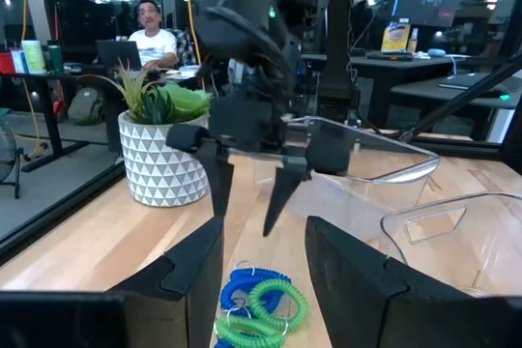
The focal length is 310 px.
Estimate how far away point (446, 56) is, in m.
1.318
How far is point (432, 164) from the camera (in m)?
0.372
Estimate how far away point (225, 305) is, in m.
0.293
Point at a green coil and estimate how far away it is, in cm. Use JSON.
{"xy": [274, 284], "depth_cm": 29.7}
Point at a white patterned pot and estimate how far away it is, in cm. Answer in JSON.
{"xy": [166, 174], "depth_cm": 44.1}
